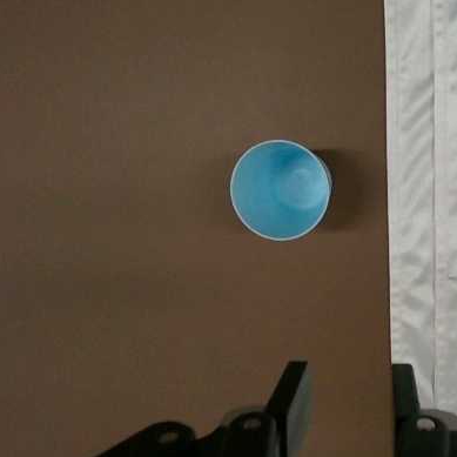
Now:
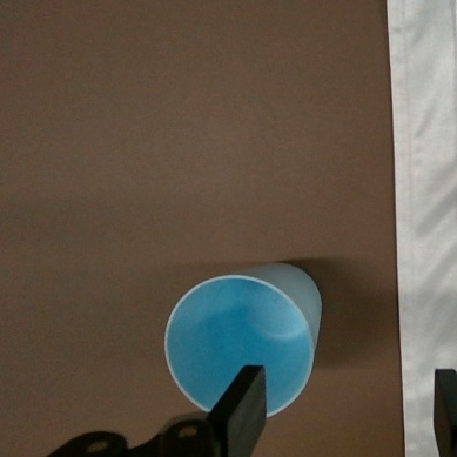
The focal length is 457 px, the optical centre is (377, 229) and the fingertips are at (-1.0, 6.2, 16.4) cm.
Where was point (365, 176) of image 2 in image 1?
[365, 88]
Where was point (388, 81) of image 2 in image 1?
[382, 18]
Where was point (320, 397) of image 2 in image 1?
[327, 252]
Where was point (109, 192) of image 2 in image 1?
[179, 96]
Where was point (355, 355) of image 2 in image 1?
[354, 220]
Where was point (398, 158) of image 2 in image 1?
[389, 75]
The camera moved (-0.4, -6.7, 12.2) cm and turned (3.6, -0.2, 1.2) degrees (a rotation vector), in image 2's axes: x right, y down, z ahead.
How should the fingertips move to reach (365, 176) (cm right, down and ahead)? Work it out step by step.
Match in image 1: (365, 88)
Lens distortion: small
With the camera's turn undone = (365, 88) rotated by (-3.6, 0.2, -1.2) degrees = (364, 119)
Parallax in y = 119 − 176 = -57 px
Pixels from centre = 119 − 229 = -110 px
Depth = (focal length × move down − pixels from centre × move ahead) / parallax = (457 × (-6.7) − (-110) × 12.2) / (-57) = (-3061.9 − (-1342)) / (-57) = -1719.9 / (-57) = 30.2 cm
Right of the camera = (x − centre x) × depth / focal length = (365 − 377) × 30.2 / 457 = -0.8 cm
Down from the camera = (y − centre y) × depth / focal length = (176 − 229) × 30.2 / 457 = -3.5 cm
Offset = (right, down, depth) − fingertips = (-0.8, -3.5, 30.2) − (-1.0, 6.2, 16.4) = (0.2, -9.7, 13.8) cm
Between the fingers? no
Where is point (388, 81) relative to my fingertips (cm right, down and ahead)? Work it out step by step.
Match in image 1: (382, 18)
Lens distortion: small, but there's too little parallax to triangulate reliably
Depth by eye ≈ 28.5 cm
Right of the camera = (x − centre x) × depth / focal length = (388 − 377) × 28.5 / 457 = 0.7 cm
Down from the camera = (y − centre y) × depth / focal length = (81 − 229) × 28.5 / 457 = -9.2 cm
Offset = (right, down, depth) − fingertips = (0.7, -9.2, 28.5) − (-1.0, 6.2, 16.4) = (1.7, -15.4, 12.1) cm
Between the fingers? no
